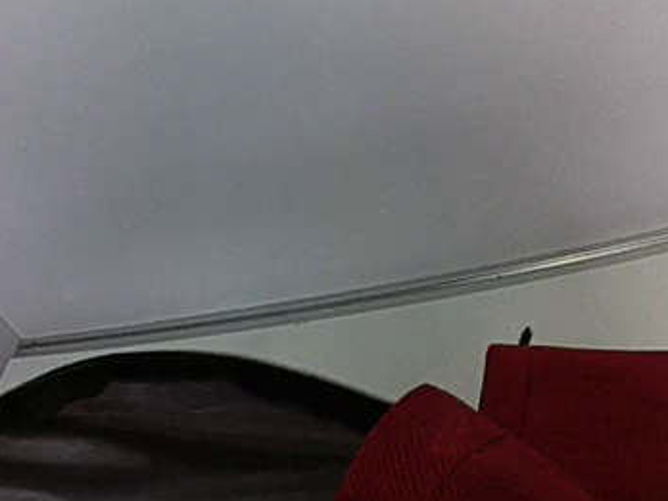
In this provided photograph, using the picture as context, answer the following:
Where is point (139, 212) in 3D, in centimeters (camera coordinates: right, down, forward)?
(-21.8, -4.2, 72.0)

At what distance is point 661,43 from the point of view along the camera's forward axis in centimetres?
50.6

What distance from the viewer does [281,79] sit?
582mm

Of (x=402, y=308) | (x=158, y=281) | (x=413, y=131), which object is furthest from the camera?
(x=158, y=281)

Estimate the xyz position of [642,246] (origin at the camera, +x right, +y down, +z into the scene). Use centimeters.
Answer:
(31.8, 0.0, 63.4)

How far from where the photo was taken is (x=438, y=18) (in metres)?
0.521

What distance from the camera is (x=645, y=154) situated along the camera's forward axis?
58.5 centimetres

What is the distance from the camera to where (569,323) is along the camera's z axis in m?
0.598

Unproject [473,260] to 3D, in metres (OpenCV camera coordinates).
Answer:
(0.151, 0.011, 0.709)

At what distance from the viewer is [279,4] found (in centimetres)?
53.1

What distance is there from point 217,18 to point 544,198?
0.358 m

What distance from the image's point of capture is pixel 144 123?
63.4 centimetres

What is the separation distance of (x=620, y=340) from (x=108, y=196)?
1.814 ft

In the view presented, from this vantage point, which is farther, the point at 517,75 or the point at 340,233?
the point at 340,233

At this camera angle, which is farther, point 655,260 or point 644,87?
point 655,260

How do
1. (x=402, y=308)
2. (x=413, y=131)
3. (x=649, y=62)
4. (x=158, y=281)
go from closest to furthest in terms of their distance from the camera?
1. (x=649, y=62)
2. (x=413, y=131)
3. (x=402, y=308)
4. (x=158, y=281)

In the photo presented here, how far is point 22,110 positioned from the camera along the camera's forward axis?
2.104ft

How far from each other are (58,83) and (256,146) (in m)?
0.213

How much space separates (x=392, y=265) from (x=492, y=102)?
0.230m

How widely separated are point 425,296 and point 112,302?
1.370ft

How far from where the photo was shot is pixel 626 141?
0.578 metres

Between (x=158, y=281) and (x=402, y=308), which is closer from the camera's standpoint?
(x=402, y=308)

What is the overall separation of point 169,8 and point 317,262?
1.063ft
